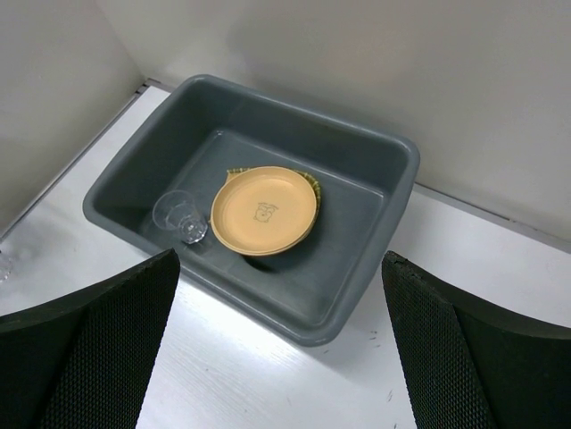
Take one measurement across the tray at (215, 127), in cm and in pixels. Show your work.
Physical span: about 35.9 cm
Edge pixels: (201, 284), (305, 108)
Apparent span = sqrt((305 - 201)^2 + (284 - 108)^2) = 204 px
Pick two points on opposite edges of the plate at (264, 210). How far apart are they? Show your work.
Physical span: about 20.3 cm
Edge pixels: (211, 211), (316, 211)
Apparent span = 316 - 211 = 105 px
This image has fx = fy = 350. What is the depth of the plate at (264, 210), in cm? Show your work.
Depth = focal length * physical span / apparent span = 350 * 20.3 / 105 = 67.7 cm
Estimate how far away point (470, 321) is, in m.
0.076
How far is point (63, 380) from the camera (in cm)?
7.5
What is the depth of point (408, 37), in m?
0.471
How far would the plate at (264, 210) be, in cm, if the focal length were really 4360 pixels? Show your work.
Depth = focal length * physical span / apparent span = 4360 * 20.3 / 105 = 842.9 cm
